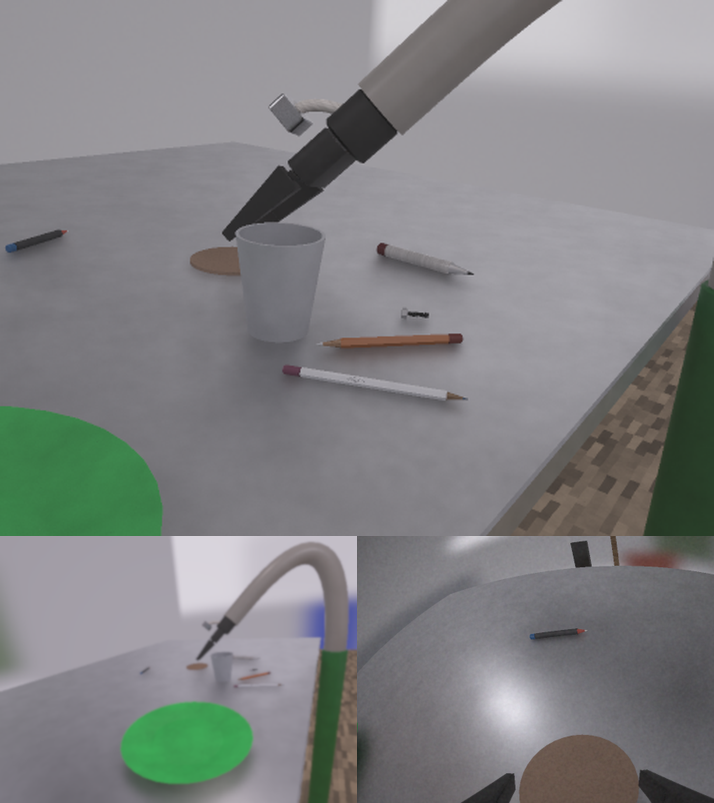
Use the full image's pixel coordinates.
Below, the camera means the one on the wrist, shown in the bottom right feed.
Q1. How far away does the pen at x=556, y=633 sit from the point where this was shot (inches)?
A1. That's 12.8 in.

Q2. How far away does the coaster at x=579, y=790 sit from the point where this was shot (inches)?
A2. That's 5.3 in.

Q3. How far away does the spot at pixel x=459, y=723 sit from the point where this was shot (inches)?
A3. That's 9.6 in.

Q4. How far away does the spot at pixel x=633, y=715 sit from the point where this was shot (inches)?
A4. That's 6.9 in.

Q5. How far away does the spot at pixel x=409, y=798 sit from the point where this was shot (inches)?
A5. That's 6.9 in.

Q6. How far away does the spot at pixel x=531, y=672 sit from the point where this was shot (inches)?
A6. That's 10.9 in.

